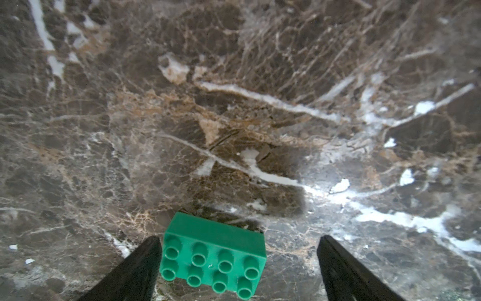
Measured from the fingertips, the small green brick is 1.7 centimetres away.
